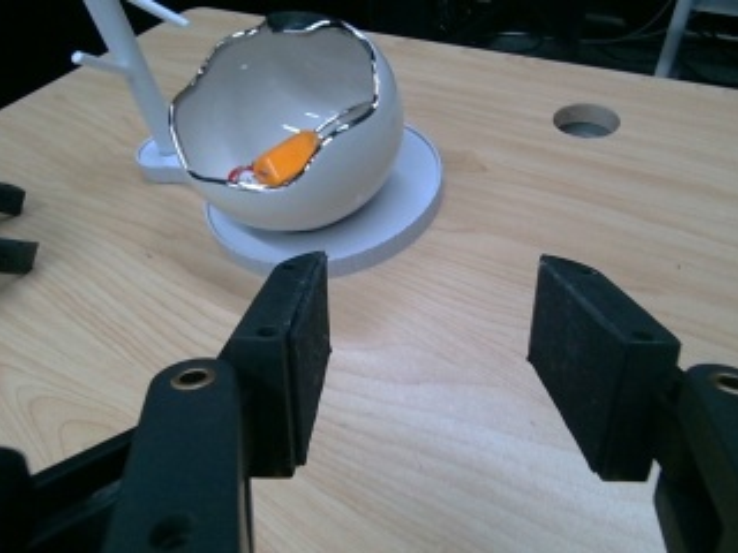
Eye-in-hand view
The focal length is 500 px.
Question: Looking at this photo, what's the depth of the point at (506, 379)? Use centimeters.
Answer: It's 24.9 cm away.

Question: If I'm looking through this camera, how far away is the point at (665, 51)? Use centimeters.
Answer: Approximately 140.0 cm.

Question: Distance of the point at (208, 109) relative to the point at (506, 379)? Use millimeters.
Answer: I get 247 mm.

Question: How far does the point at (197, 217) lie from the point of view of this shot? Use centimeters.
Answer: 37.1 cm, roughly.

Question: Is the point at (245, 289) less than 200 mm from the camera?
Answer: No.

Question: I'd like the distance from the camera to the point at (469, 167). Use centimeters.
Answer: Depth: 36.5 cm.

